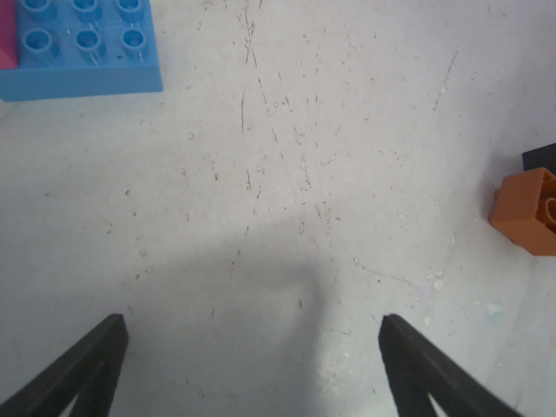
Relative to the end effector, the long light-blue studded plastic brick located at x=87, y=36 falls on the left.
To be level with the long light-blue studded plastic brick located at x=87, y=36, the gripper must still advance 5cm.
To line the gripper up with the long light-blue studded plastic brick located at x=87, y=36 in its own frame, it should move 6cm left and 9cm up.
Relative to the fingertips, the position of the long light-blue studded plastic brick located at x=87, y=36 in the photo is higher.
